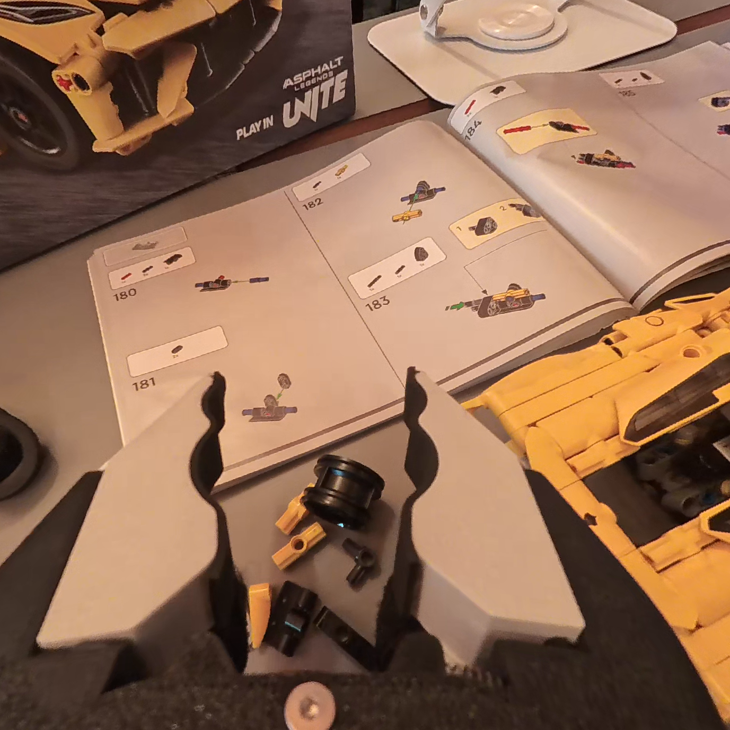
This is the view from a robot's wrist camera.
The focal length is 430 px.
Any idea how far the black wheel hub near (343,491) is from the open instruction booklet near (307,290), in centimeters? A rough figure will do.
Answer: 13 cm
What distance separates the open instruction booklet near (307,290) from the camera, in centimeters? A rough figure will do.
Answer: 25 cm
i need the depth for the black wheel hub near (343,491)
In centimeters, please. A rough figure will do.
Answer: 16 cm
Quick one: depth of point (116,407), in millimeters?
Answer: 210 mm
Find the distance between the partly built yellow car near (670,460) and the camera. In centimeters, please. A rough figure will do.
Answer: 16 cm
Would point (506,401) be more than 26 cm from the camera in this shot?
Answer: No
